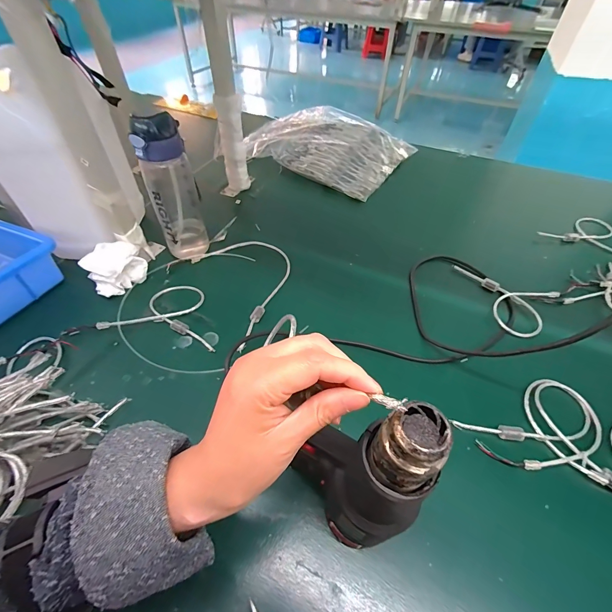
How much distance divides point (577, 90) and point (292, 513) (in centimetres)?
174.5

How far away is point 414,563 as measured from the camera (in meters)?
0.309

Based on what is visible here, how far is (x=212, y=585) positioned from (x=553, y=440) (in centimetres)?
40.9

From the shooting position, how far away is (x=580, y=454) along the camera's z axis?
0.365m

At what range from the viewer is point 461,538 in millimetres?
325

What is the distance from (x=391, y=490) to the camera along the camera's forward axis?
0.194 metres

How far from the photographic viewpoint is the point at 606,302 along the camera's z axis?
0.528 meters

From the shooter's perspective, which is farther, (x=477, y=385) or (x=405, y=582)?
(x=477, y=385)

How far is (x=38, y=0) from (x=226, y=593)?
0.636 m

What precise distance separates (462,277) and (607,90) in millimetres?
1300

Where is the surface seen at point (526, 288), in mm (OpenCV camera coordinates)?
(398, -33, 570)

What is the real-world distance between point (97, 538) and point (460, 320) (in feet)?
1.923

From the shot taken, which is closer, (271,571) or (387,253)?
(271,571)

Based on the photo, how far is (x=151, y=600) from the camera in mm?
283

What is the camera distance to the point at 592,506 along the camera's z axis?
34.1 cm

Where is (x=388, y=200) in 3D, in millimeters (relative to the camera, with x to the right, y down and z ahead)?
(196, -253, 746)

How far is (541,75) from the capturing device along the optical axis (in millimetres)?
1413

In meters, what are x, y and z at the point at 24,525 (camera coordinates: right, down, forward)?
(-0.185, 0.144, 0.205)

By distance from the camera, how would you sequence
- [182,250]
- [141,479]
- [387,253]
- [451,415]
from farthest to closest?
[387,253] > [182,250] > [451,415] > [141,479]

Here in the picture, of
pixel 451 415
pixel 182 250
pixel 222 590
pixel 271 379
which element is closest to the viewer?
pixel 271 379

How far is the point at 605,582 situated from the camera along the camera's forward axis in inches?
11.96

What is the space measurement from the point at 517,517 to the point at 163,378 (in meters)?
0.450

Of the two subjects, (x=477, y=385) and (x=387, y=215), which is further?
(x=387, y=215)
